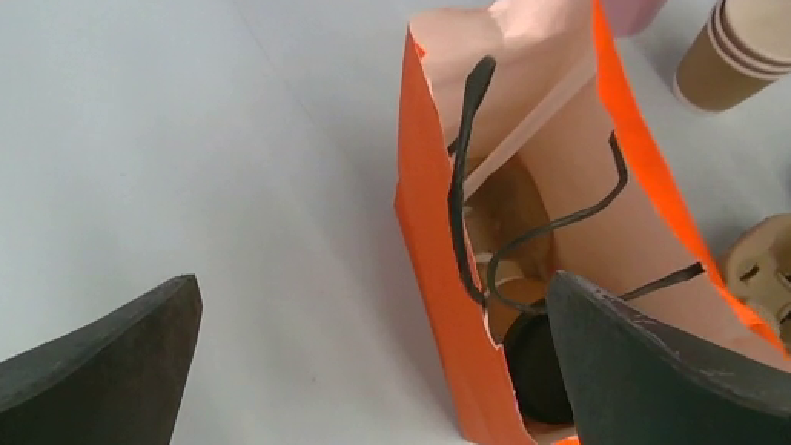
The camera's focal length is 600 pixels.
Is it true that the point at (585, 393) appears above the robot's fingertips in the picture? no
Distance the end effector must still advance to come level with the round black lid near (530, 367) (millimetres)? approximately 87 millimetres
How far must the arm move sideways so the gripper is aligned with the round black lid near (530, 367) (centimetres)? 9.9 centimetres to the right
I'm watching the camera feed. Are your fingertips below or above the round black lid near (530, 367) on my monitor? above
